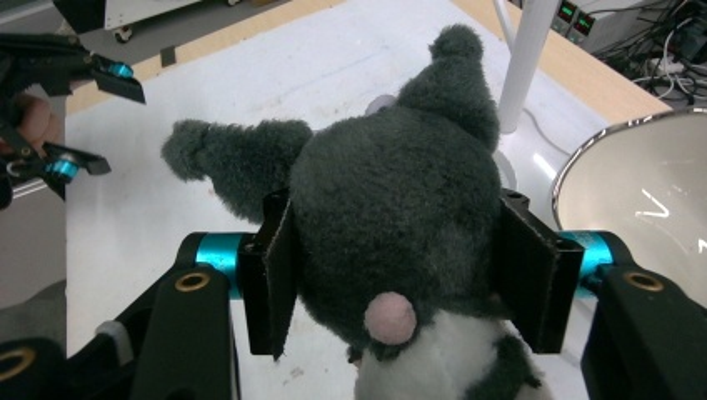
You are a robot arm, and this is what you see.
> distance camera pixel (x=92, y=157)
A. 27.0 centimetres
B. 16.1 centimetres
A
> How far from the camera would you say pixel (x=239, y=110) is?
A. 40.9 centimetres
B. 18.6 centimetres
A
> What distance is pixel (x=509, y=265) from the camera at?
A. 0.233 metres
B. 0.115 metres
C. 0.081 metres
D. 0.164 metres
C
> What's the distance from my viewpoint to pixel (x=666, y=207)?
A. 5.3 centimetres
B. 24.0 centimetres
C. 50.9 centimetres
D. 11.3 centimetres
B
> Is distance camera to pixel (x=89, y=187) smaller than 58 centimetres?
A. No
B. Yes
B
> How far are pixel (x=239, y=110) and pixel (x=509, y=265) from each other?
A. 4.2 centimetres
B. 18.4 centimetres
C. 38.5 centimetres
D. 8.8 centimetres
C
